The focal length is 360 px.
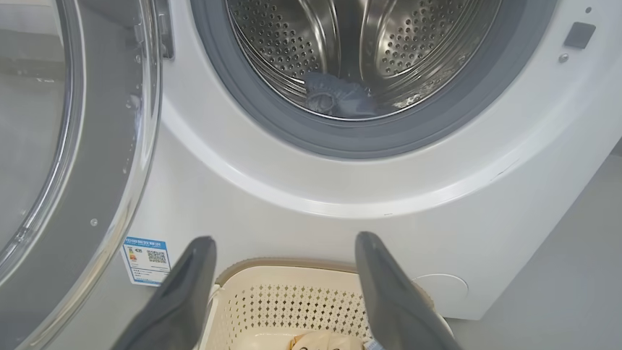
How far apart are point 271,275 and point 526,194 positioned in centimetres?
34.4

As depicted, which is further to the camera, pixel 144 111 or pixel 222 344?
pixel 222 344

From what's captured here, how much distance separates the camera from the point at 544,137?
1.281ft

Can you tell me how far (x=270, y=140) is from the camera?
429 millimetres

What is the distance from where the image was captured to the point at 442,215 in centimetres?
45.4

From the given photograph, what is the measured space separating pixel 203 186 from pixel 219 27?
7.75 inches

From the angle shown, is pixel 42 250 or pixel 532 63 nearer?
pixel 42 250

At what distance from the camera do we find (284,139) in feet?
1.399

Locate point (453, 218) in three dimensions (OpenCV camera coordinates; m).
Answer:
(0.178, 0.054, 0.455)

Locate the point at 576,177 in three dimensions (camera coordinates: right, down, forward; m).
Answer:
(0.301, 0.003, 0.413)

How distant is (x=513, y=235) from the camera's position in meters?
0.468

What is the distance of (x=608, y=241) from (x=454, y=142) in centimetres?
70.3

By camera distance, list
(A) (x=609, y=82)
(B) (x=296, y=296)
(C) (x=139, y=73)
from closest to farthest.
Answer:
1. (C) (x=139, y=73)
2. (A) (x=609, y=82)
3. (B) (x=296, y=296)

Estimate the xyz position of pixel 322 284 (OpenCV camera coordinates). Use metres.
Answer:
(0.015, 0.160, 0.519)

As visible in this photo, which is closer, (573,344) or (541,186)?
(541,186)

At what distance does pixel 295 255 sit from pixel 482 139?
11.31 inches

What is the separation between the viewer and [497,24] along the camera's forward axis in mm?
359

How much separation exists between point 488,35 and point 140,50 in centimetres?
33.3

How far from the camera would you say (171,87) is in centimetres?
39.5

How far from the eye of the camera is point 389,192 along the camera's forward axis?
0.458m

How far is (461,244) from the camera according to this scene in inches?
18.99

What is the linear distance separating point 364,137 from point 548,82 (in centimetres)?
19.4

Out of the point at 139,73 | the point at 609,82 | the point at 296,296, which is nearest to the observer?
the point at 139,73
